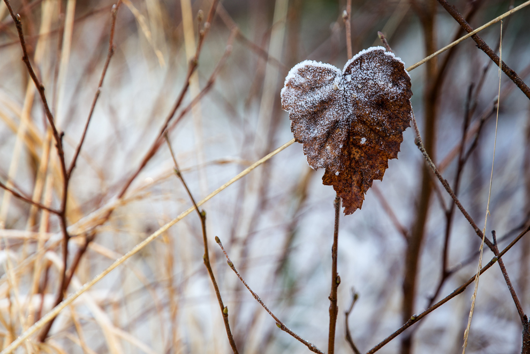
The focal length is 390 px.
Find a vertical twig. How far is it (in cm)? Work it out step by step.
Position in the image: (508, 281)
Endpoints: (491, 231), (524, 323)
Apparent size = sqrt((524 - 491)**2 + (323 - 231)**2) = 98 px
True size ~ 2.8 cm
Distance = focal length * true size / apparent size = 390 * 2.8 / 98 = 11.1 cm
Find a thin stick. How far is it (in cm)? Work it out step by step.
Position in the image: (99, 85)
Endpoints: (69, 177), (120, 0)
Apparent size = sqrt((120 - 69)**2 + (177 - 0)**2) = 184 px
True size ~ 6.7 cm
Distance = focal length * true size / apparent size = 390 * 6.7 / 184 = 14.2 cm
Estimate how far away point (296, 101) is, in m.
0.104
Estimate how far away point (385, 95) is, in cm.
10.4
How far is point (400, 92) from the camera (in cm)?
10.2
